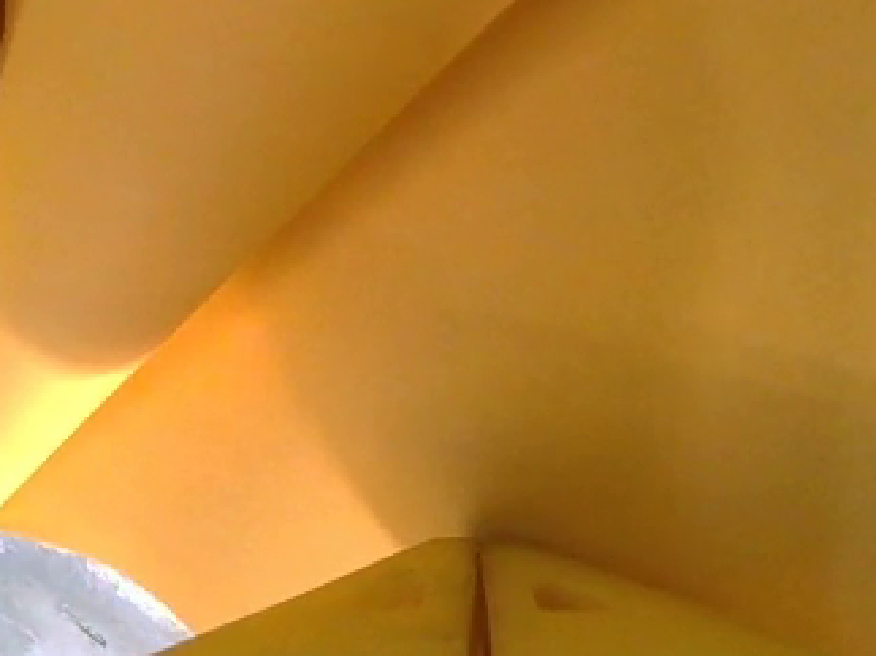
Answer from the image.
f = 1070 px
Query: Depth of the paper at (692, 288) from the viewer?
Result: 7.2 cm.
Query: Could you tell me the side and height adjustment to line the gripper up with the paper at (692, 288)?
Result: Right 1.4 cm, up 3.5 cm.
